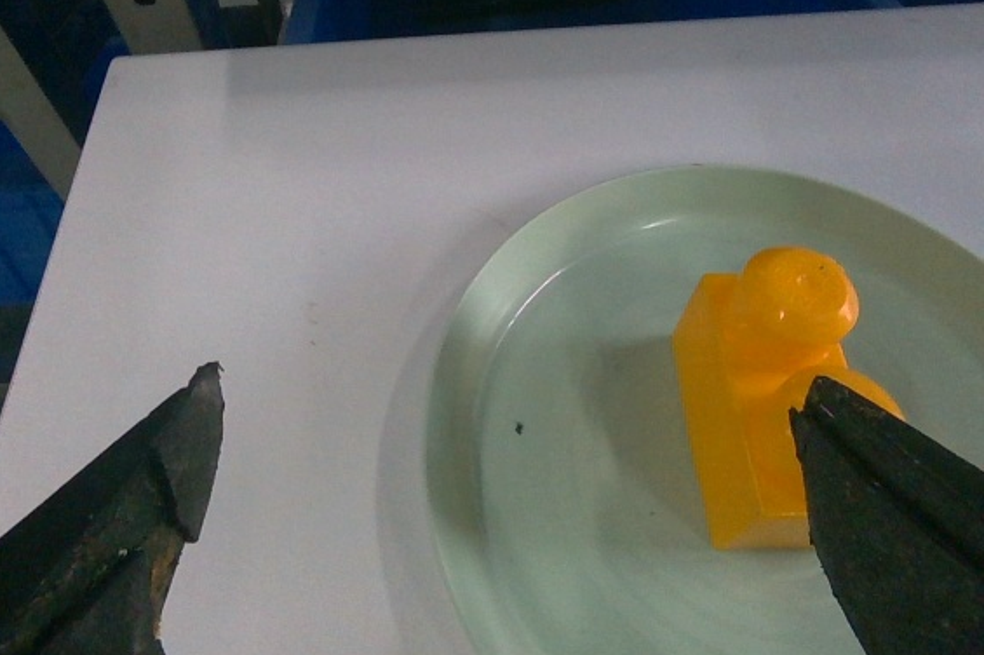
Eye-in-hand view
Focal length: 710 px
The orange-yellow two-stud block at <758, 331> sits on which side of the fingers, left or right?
right
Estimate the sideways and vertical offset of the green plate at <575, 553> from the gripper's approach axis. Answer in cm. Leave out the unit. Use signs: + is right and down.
[2.5, 8.8]
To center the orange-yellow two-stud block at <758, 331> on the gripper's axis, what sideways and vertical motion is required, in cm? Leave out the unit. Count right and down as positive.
[6.4, 2.7]
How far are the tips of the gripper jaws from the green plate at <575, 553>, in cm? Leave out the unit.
10.1
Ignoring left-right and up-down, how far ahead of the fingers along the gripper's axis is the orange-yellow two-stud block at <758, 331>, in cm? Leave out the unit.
5.5
